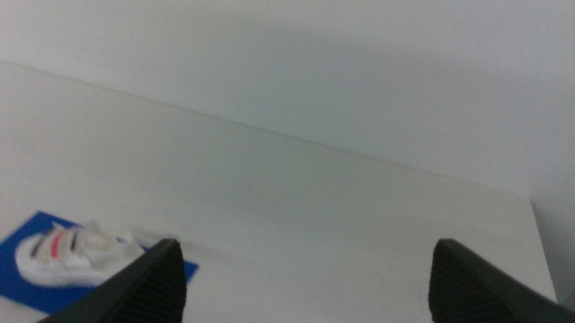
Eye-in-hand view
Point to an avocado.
can't see any avocado
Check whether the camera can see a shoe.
yes
